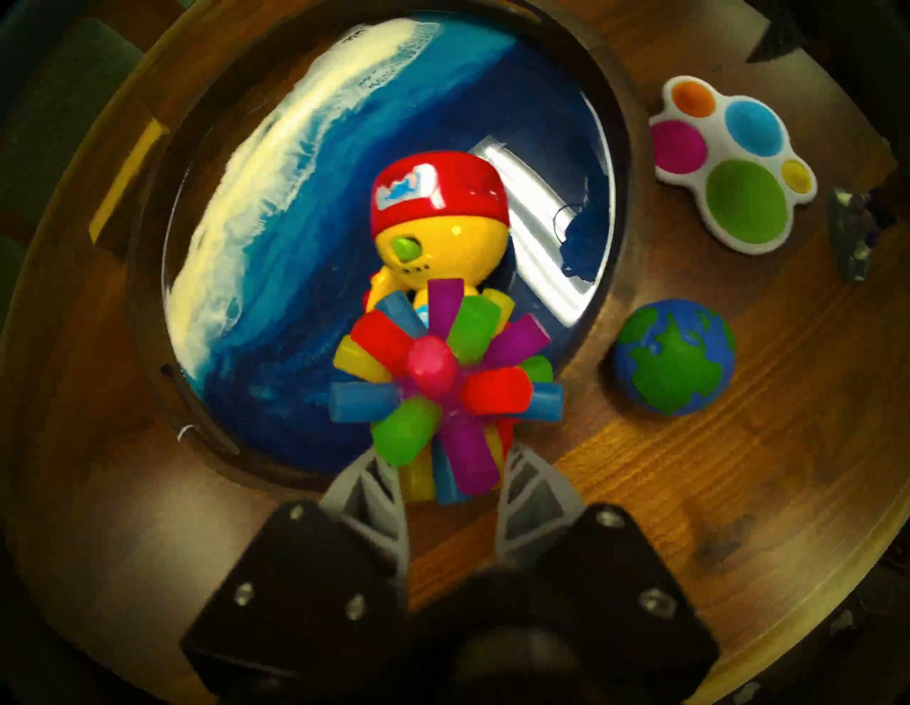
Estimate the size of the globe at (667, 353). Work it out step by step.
True size ≈ 5.8 cm
Edges: (619, 333), (729, 380)
Size in the image = sqrt((729 - 619)^2 + (380 - 333)^2) = 120 px
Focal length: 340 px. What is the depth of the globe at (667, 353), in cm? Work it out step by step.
Distance from the camera = focal length * true size / size in the image = 340 * 5.8 / 120 = 16.4 cm
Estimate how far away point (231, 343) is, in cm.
27.2
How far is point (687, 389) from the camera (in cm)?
15.4
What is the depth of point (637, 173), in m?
0.176
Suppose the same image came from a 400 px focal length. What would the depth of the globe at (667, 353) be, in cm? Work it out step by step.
Distance from the camera = focal length * true size / size in the image = 400 * 5.8 / 120 = 19.3 cm
